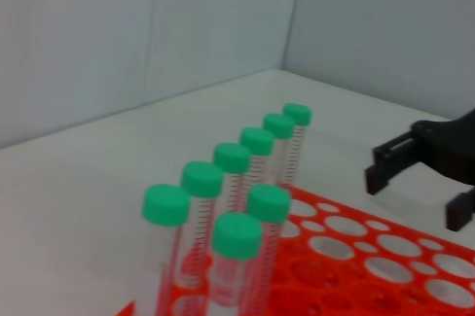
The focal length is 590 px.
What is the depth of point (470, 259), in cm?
38.9
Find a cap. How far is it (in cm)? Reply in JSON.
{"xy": [237, 235], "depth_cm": 24.5}
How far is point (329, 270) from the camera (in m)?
0.353
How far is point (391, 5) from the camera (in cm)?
91.2
